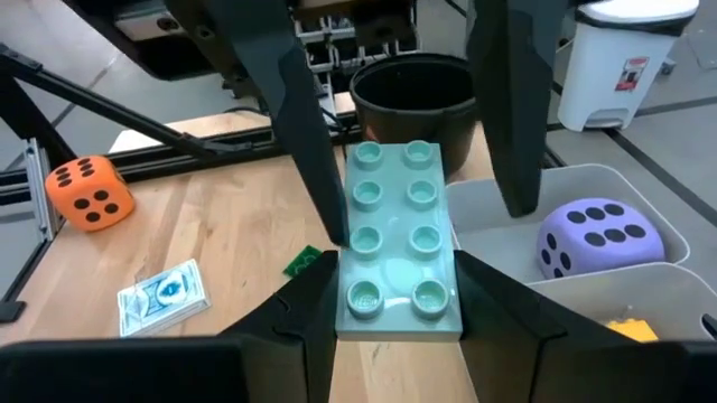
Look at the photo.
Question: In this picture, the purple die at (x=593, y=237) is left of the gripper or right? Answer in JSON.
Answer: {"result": "right"}

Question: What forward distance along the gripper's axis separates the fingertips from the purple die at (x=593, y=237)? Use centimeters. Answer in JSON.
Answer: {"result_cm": 19.8}

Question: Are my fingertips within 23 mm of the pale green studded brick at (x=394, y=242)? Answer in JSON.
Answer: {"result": true}

